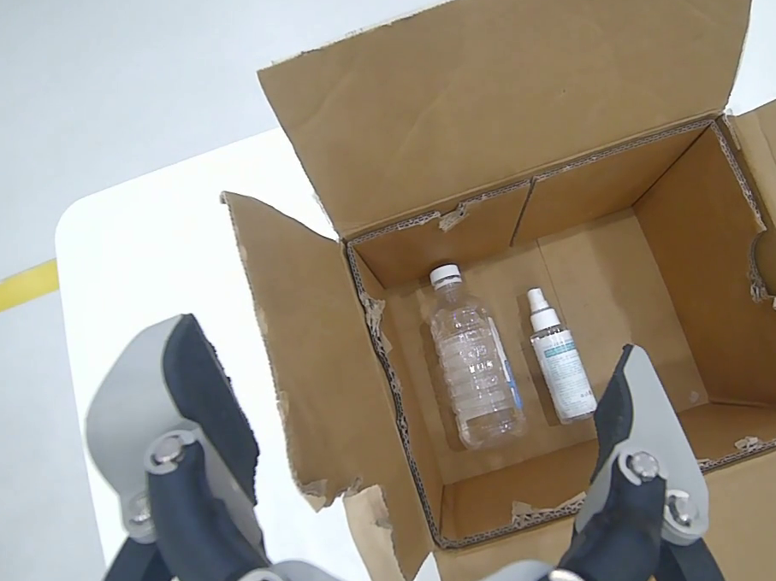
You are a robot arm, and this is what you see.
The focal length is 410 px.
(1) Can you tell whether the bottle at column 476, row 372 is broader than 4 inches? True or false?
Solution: False
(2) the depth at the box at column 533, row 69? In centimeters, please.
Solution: Around 24.6 centimeters
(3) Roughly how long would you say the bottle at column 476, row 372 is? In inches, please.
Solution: Around 7.3 inches
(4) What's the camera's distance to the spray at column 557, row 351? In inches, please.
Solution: Around 15.5 inches
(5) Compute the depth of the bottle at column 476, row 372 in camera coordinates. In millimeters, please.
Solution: Around 391 millimeters
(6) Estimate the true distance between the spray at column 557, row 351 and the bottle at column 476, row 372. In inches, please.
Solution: Around 3.2 inches
